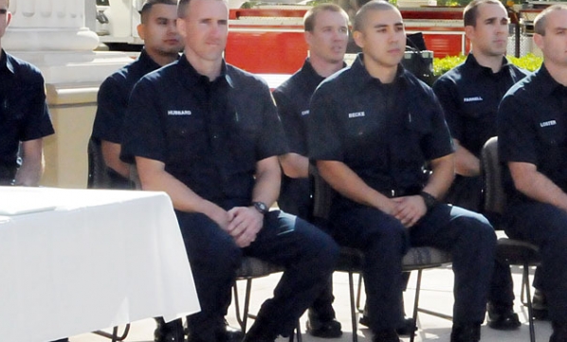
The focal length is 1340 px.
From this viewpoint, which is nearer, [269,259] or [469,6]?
[269,259]

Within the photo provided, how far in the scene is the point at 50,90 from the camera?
842 cm

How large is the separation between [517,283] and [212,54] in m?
3.41

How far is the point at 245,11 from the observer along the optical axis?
79.7 feet

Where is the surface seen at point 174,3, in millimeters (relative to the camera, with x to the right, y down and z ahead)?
(-557, -862, 6895)

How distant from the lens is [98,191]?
5034mm

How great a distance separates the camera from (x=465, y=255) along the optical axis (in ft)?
19.5

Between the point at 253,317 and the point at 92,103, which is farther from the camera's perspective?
the point at 92,103

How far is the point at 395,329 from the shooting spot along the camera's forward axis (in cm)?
576

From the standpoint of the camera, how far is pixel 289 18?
23.7 metres

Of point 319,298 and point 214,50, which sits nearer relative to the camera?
point 214,50

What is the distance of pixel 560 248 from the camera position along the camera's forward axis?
5.99m

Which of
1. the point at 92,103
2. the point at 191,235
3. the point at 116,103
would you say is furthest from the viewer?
the point at 92,103

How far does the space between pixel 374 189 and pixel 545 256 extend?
84 centimetres

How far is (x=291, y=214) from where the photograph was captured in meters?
6.51

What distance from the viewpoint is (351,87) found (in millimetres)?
6201

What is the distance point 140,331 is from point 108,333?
178mm

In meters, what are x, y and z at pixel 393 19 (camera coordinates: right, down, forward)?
(0.51, -0.70, 6.13)

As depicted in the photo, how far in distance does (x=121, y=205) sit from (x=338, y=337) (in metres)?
2.52

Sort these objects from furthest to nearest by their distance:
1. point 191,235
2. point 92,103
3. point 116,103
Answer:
1. point 92,103
2. point 116,103
3. point 191,235

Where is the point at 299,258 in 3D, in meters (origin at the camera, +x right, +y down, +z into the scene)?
(0.07, 0.37, 5.72)

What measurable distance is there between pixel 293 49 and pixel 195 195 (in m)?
17.2

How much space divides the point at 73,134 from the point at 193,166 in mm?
2888
